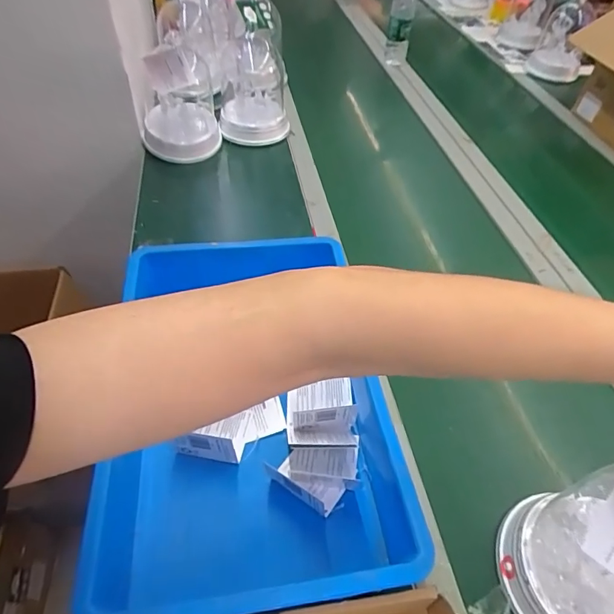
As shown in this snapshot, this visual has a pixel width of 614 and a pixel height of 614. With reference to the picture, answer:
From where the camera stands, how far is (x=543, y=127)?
4.192ft

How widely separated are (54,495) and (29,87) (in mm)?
768

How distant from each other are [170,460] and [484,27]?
176.2 centimetres

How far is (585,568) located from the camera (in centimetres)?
39.5

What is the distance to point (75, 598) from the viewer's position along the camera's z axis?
0.321 metres

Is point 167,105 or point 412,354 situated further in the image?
point 167,105

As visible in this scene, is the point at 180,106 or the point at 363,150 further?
the point at 363,150

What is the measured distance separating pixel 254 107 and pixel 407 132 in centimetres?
72.3

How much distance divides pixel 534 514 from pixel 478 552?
133 millimetres

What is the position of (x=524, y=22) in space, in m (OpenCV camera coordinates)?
(0.709, -0.927, 1.443)

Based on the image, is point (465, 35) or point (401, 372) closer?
point (401, 372)

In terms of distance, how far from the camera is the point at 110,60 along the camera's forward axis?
75.4cm

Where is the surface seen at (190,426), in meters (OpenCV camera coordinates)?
(-0.058, 0.060, 0.220)

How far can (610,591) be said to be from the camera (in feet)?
1.244

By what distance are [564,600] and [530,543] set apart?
49mm

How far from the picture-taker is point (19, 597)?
892mm

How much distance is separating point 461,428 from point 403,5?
111.9 centimetres

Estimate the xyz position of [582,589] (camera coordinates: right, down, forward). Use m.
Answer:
(0.242, 0.248, 0.390)

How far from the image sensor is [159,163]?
2.853ft

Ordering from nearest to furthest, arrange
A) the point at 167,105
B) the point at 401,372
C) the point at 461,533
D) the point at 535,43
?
the point at 401,372
the point at 461,533
the point at 167,105
the point at 535,43

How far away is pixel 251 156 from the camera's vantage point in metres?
0.926

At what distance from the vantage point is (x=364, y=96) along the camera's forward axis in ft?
5.222

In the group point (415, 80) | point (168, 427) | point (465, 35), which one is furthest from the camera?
point (465, 35)
